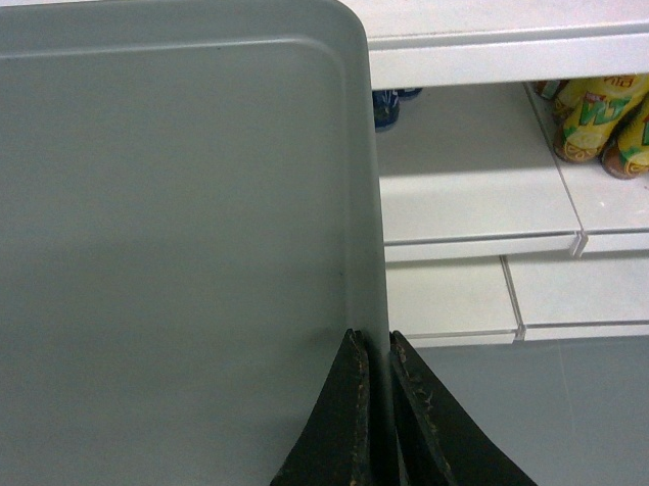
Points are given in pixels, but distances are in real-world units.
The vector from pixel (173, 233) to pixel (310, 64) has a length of 8.4cm.
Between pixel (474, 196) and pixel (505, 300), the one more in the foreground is pixel (474, 196).
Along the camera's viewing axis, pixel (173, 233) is 12.5cm out.
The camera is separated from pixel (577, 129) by 59.0cm.
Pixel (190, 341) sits 10.8cm from the camera.
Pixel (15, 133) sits 14.9cm from the camera.
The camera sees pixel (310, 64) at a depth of 15.9cm.
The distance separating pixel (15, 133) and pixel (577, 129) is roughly 66.5cm.
